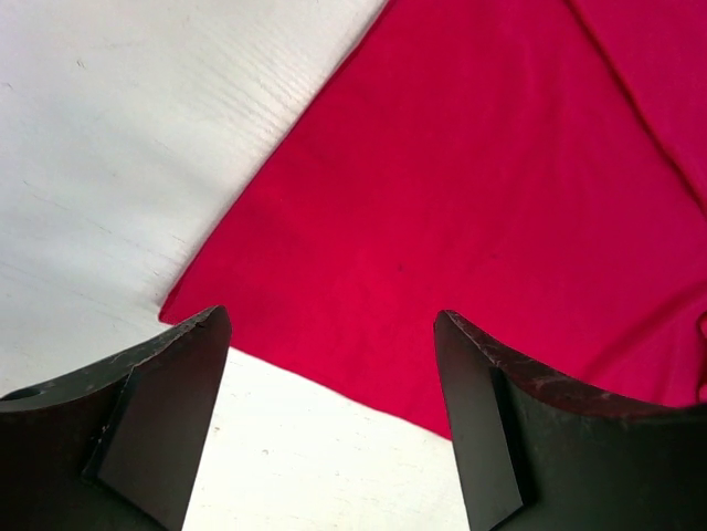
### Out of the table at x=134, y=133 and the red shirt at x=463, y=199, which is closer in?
The table

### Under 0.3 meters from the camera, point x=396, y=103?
Yes

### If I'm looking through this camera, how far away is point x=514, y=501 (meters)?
0.079 meters

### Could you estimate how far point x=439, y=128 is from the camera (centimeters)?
22.1 centimeters

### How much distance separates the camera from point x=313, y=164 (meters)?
0.204 meters

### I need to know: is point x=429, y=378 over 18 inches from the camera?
No

